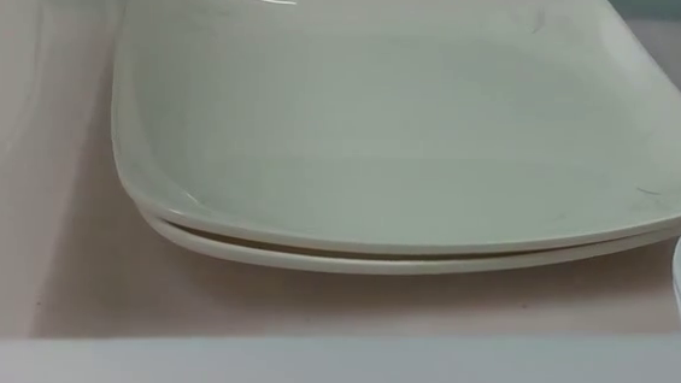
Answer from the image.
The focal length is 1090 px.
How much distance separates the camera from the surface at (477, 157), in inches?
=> Depth: 17.9 inches.
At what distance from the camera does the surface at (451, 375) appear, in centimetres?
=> The surface at (451, 375) sits about 13.7 centimetres away.
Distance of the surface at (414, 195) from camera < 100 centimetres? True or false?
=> True
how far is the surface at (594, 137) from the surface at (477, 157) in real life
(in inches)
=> 2.3 inches or so.
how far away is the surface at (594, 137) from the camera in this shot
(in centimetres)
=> Somewhere near 47.2 centimetres.
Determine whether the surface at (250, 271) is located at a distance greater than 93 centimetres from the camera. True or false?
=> False
